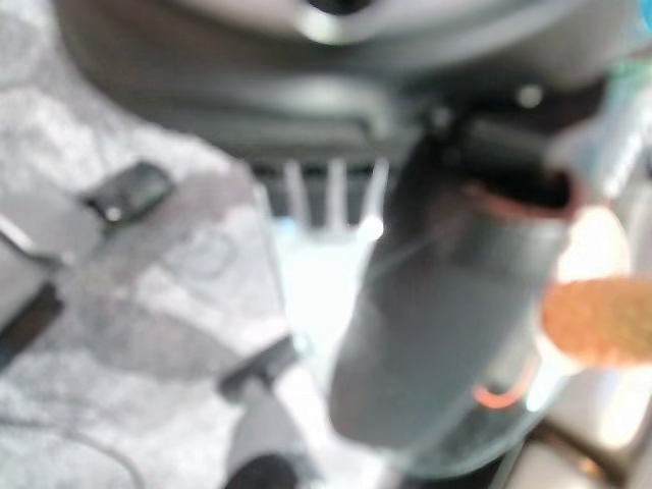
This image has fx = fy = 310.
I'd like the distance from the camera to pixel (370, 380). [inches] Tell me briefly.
The camera sees pixel (370, 380) at a depth of 3.4in.
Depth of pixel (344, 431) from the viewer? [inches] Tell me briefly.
Pixel (344, 431) is at a depth of 3.8in.
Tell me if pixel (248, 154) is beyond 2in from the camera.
Yes
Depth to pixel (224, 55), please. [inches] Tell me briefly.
The camera is separated from pixel (224, 55) by 1.6in.
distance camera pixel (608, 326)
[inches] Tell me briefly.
In camera coordinates, pixel (608, 326) has a depth of 10.0in.
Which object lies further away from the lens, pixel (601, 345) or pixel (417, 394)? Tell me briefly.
Out of pixel (601, 345) and pixel (417, 394), the one further from the camera is pixel (601, 345).
